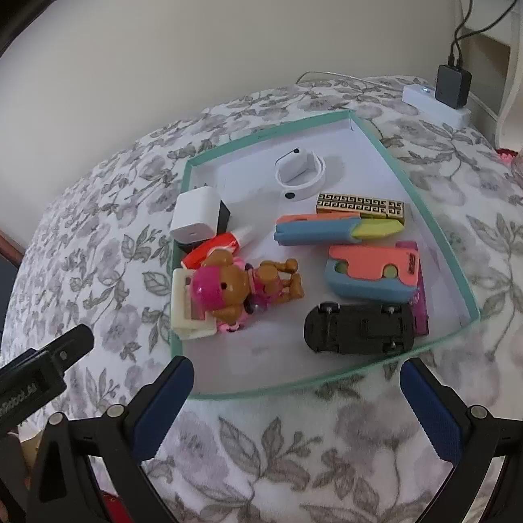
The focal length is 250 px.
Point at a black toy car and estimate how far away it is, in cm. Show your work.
Pixel: (334, 327)
Endpoints: (359, 304), (359, 354)
Size in pixels = 354 - 304 = 50 px
Real size ≈ 3.3 cm
Distance from the camera = focal length * real size / size in pixels = 250 * 3.3 / 50 = 16.5 cm
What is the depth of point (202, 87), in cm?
39.8
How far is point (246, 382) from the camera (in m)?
0.182
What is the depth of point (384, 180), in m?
0.234
